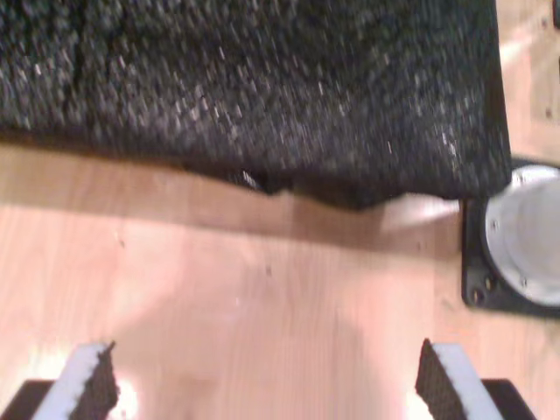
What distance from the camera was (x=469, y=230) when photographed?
1.505ft

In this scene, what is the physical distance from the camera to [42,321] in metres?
0.372

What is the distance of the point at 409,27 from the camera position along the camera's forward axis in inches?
15.03

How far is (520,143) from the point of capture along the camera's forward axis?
0.497 m

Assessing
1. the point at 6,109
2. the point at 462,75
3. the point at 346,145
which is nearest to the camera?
the point at 6,109

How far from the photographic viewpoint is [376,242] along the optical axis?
0.443m

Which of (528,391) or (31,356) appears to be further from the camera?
(528,391)

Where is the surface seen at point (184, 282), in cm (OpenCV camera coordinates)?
(-7.2, 5.1, 40.0)

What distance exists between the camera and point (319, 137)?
340 mm

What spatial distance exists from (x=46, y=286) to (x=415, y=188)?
26.4cm

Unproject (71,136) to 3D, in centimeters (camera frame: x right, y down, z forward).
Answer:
(-12.1, -4.5, 31.1)

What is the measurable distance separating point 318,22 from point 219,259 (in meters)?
0.186

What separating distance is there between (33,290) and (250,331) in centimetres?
15.6

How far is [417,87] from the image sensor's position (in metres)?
0.367

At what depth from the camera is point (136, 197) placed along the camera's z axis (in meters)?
0.404

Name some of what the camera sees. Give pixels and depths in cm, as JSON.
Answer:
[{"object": "round white mount", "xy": [525, 231], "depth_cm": 43.6}]

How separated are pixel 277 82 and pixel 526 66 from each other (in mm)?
300

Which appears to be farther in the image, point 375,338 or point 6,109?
point 375,338
